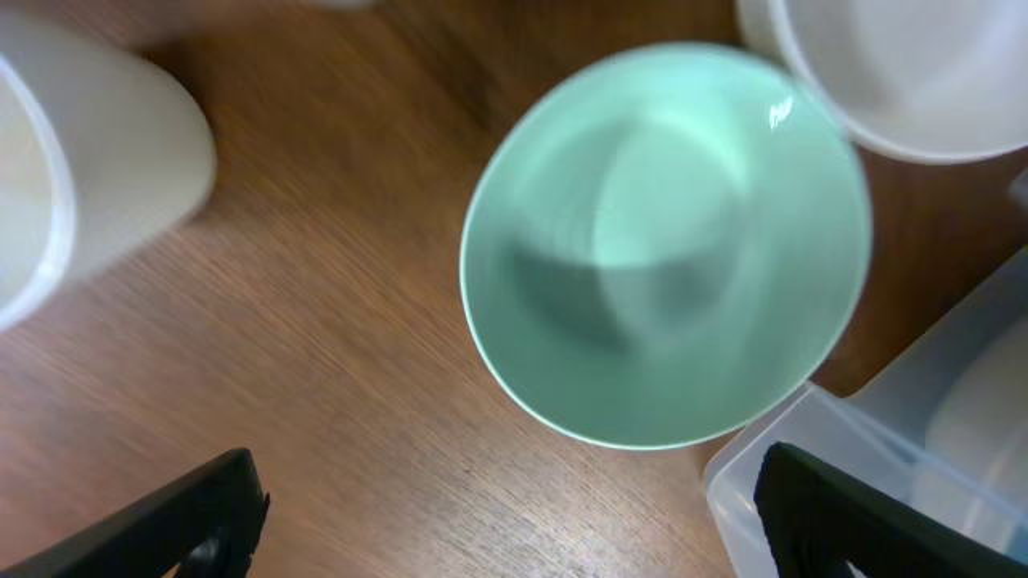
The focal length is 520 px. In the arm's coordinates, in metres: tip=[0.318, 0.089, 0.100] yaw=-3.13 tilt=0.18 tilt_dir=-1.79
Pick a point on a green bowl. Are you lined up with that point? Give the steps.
Green bowl: at (665, 248)
Going straight down, the gripper lands at: (504, 326)
Offset right in the picture ≈ 0.061 m
Offset up in the picture ≈ 0.019 m
Picture right, in the arm's axes = (cos(yaw), sin(yaw)) = (cos(-3.13), sin(-3.13)) = (-1.000, -0.012)
Picture up, in the arm's axes = (-sin(yaw), cos(yaw)) = (0.012, -1.000)
Move = offset right · picture right + offset up · picture up = 0.061 · (-1.000, -0.012) + 0.019 · (0.012, -1.000) = (-0.061, -0.020) m
New position = tip + move = (0.318, 0.089) + (-0.061, -0.020) = (0.257, 0.069) m
Distance to move = √((-0.061)² + (-0.020)²) = 0.064 m
Lined up (within 0.02 m)? 0.064 ≥ 0.02, so no
